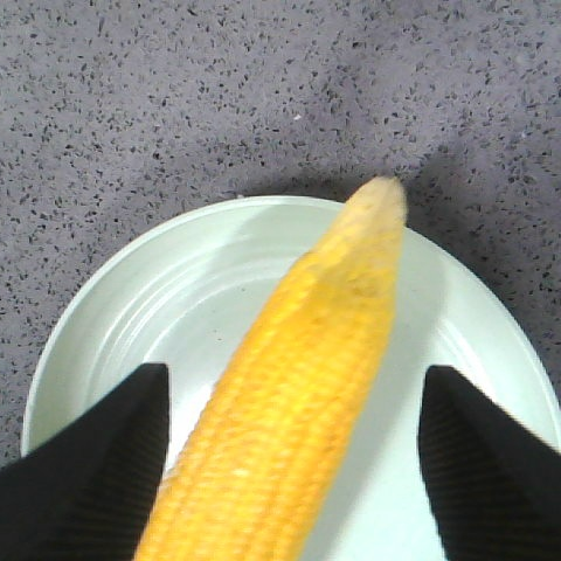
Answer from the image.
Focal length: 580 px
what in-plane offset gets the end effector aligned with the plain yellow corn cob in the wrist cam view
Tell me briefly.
Slide 0.6 inches left and 1.6 inches down.

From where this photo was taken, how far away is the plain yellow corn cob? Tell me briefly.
The camera is 6.0 inches from the plain yellow corn cob.

